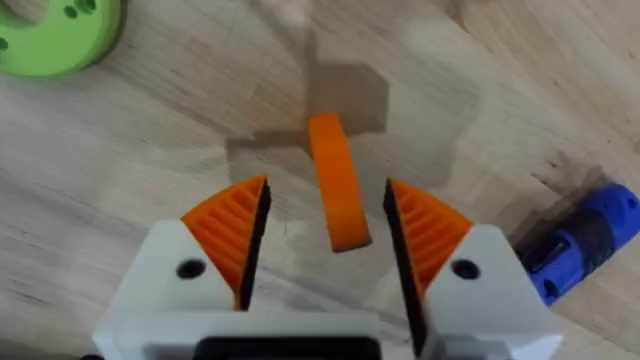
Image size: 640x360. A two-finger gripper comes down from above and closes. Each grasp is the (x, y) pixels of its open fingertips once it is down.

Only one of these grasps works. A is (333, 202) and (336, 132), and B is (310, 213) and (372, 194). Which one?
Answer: B

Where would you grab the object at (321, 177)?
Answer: [[298, 192], [375, 175]]

